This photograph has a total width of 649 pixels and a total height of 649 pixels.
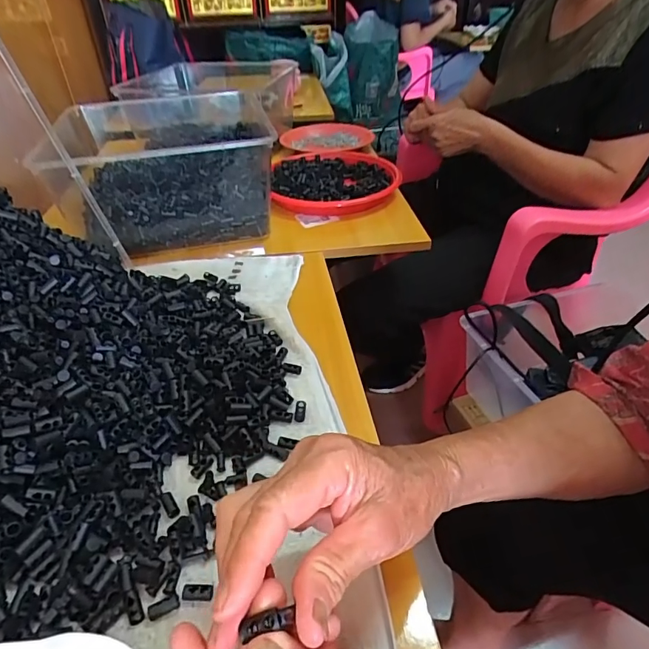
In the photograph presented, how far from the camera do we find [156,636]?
0.272 m

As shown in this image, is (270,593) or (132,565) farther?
(132,565)

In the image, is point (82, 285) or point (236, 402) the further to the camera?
point (82, 285)

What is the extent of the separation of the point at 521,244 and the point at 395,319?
221 mm

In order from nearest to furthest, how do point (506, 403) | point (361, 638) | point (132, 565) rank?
point (361, 638), point (132, 565), point (506, 403)

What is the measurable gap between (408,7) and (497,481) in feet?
7.060

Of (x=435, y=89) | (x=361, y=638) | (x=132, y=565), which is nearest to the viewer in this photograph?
(x=361, y=638)

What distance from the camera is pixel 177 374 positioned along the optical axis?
0.387 meters

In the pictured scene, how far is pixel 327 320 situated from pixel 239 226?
0.185 metres

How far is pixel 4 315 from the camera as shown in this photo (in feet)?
1.272

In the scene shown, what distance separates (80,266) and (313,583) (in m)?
0.381

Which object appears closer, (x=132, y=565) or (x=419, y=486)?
(x=419, y=486)

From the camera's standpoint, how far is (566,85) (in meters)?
0.729

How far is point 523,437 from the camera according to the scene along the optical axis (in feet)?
1.020

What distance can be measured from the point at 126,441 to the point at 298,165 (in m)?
0.591

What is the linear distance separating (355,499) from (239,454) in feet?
0.539

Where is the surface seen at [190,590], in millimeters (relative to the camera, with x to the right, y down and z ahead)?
(-85, 169, 286)

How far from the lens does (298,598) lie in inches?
7.75

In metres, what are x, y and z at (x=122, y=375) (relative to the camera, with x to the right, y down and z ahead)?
(-0.174, 0.044, 0.387)

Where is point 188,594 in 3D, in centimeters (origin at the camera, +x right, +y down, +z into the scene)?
(-8.6, 17.1, 28.5)

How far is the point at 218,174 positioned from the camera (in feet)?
2.201

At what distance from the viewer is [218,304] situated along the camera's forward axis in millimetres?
512

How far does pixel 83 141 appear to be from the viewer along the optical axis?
778 mm
